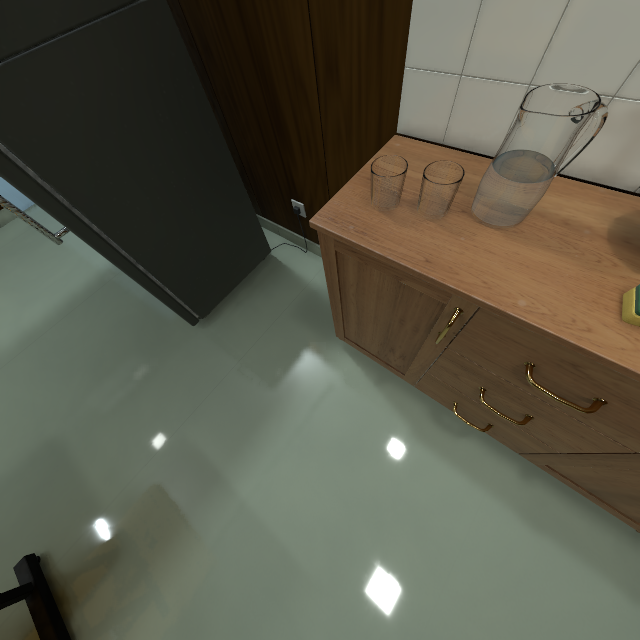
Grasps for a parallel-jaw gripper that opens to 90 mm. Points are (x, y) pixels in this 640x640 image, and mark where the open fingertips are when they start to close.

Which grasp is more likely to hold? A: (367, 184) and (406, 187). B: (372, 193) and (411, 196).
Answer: A

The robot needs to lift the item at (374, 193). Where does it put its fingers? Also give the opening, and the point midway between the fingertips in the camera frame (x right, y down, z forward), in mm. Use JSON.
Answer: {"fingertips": [[368, 188], [407, 185]], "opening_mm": 85, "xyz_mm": [153, -299, 577]}

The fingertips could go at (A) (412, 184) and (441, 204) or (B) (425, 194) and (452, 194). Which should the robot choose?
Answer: A

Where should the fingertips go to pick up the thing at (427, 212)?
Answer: [[416, 191], [458, 197]]

